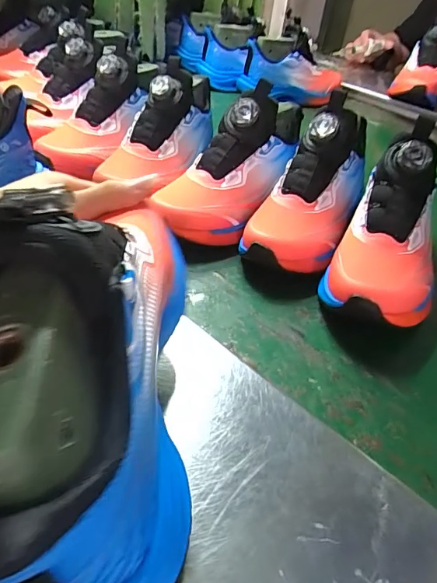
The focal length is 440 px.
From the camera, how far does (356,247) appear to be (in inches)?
15.37

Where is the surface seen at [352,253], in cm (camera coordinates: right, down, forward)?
(11.7, -3.4, 38.7)

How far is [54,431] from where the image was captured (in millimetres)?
133

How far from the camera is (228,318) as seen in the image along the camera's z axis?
392mm

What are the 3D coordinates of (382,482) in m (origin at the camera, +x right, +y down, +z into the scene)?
(0.092, 0.107, 0.249)

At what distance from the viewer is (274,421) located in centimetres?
27.3

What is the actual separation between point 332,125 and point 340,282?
0.178 metres

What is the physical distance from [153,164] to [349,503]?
0.414 meters

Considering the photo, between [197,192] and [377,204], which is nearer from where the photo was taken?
[377,204]

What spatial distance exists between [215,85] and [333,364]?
0.736 meters

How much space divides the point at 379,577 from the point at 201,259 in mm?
315

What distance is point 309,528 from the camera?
225 mm

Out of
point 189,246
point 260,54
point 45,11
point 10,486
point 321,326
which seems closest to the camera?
point 10,486

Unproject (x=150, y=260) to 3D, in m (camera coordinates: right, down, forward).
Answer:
(-0.036, -0.017, 0.234)

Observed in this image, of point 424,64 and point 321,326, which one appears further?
point 424,64

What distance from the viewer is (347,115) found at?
0.459m

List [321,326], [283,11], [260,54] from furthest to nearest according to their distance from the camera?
[283,11] > [260,54] > [321,326]

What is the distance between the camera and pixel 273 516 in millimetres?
228

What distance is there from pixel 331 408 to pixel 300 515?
106mm

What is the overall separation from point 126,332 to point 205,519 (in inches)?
4.56

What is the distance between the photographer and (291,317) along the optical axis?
1.298 ft

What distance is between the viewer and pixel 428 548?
0.734ft

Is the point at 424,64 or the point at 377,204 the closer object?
the point at 377,204
